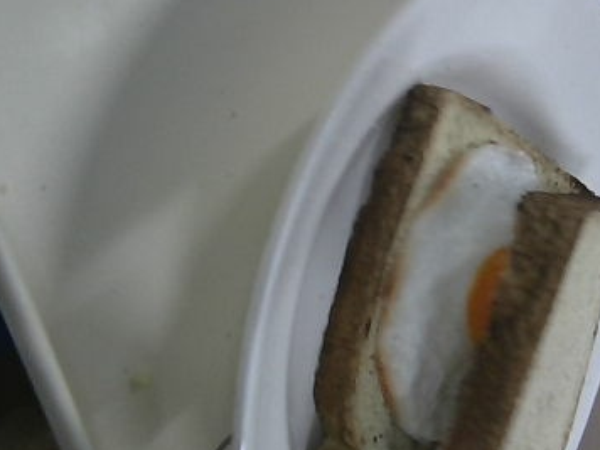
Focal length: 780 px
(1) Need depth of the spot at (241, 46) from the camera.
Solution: about 18.2 cm
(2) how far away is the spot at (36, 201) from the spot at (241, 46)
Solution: about 6.0 cm
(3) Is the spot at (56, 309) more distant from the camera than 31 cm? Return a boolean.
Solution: false
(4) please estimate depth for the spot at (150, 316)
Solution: about 17.6 cm
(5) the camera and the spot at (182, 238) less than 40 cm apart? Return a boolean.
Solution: true
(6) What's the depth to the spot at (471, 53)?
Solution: about 22.7 cm
